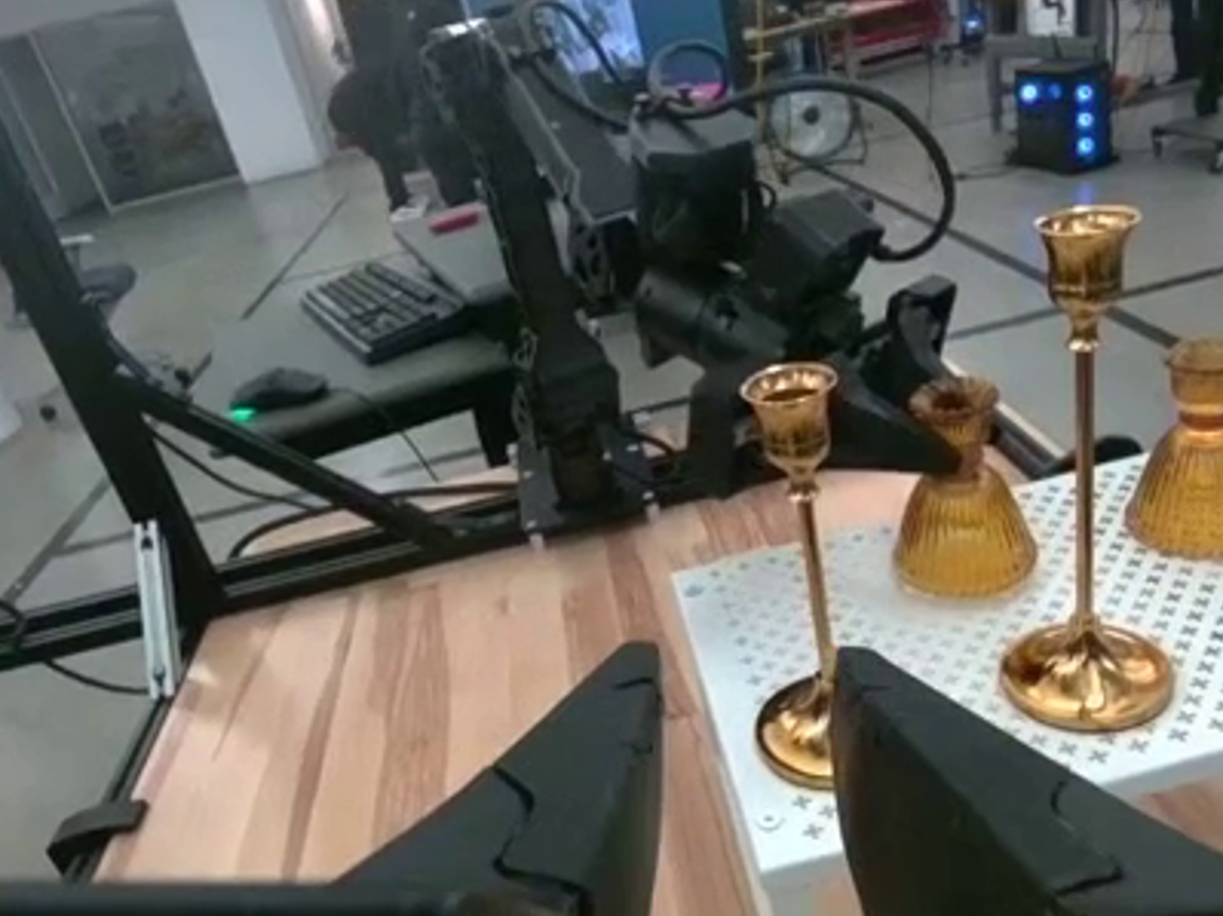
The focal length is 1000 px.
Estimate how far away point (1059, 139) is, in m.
4.85
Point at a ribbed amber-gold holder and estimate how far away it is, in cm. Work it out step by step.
Position in the image: (963, 556)
Opposite edges: (965, 378), (965, 595)
Size in the image = 595 − 378 = 217 px
Physical size ≈ 10.3 cm
Distance from the camera = focal length × physical size ÷ size in the image = 1000 × 10.3 ÷ 217 = 47.5 cm
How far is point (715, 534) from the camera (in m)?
0.86
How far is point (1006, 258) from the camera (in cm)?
399.6
